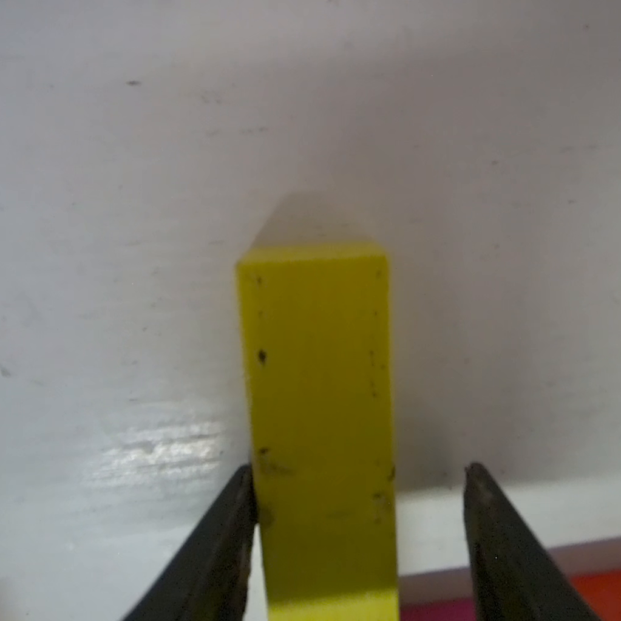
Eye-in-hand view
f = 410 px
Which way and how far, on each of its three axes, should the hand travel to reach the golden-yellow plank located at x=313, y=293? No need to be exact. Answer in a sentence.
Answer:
Using the gripper's own axes, the move from the fingertips to the golden-yellow plank is 1 cm to the left, 5 cm up and 0 cm forward.
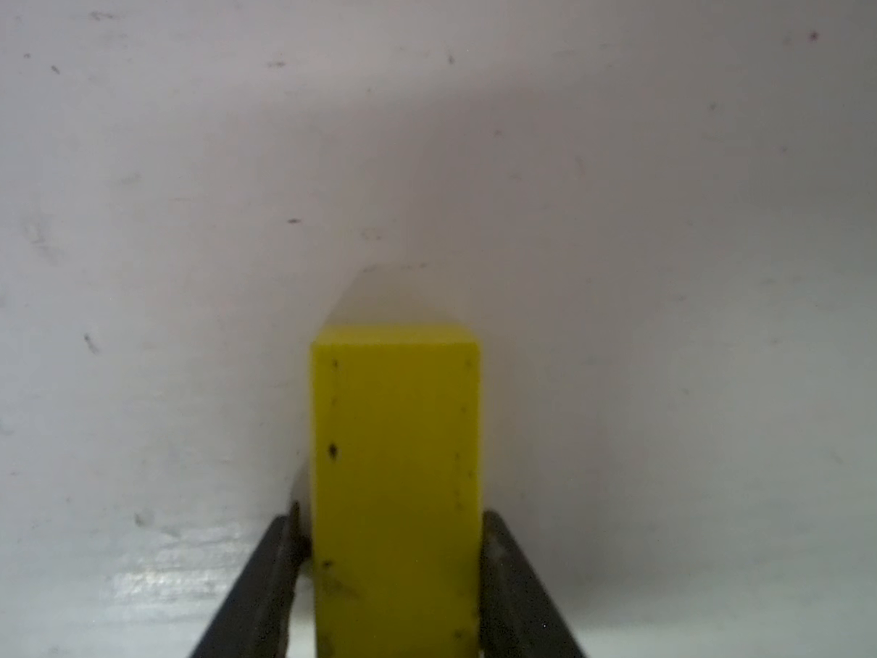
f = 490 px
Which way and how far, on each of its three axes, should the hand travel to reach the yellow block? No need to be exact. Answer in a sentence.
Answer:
Using the gripper's own axes, the move from the fingertips to the yellow block is 0 cm to the right, 2 cm up and 1 cm back.
